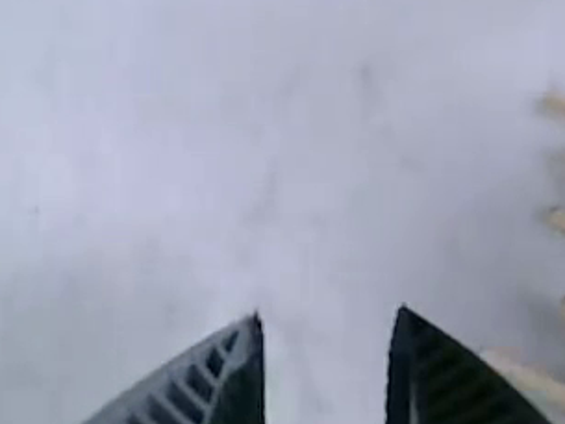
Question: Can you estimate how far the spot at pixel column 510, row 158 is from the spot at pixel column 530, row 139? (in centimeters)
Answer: About 0.7cm.

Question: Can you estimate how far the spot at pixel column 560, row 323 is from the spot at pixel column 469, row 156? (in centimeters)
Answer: About 4.6cm.

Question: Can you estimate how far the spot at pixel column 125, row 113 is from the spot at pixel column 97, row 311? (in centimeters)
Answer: About 5.2cm.

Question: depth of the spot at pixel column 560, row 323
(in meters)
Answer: About 0.201m.

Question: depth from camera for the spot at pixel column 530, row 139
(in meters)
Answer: About 0.213m.

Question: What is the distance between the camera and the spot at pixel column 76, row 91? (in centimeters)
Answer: About 22.2cm.

